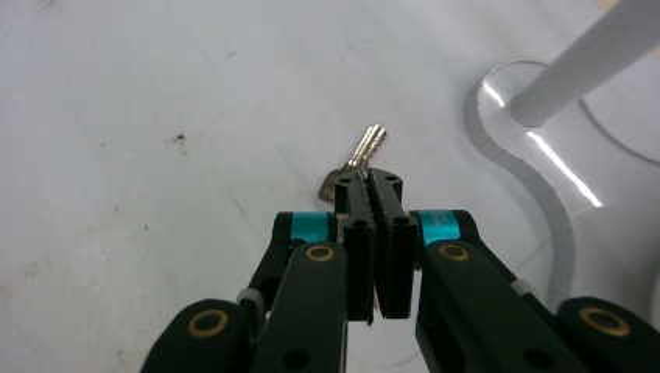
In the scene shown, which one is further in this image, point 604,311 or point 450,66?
point 450,66

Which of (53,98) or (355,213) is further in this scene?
(53,98)

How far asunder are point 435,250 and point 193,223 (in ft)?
0.463

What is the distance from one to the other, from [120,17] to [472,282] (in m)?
0.240

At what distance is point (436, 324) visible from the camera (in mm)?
70

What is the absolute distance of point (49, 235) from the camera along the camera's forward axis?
0.178 meters

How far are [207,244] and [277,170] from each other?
53 mm

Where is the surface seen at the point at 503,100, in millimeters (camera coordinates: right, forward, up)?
(92, 176, 46)

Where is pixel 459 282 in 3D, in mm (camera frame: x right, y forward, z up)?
(24, 63, -18)

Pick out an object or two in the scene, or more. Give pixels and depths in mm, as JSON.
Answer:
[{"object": "keys", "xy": [366, 153], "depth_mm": 184}]

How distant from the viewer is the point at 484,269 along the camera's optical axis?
2.60 inches

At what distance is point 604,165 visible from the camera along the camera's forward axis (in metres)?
0.168

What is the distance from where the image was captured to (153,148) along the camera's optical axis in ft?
0.611

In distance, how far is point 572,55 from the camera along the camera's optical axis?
0.132 meters

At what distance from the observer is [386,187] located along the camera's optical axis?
9.9cm

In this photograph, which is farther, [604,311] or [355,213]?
[355,213]

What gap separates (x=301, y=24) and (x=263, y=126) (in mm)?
67

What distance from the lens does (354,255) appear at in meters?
0.082
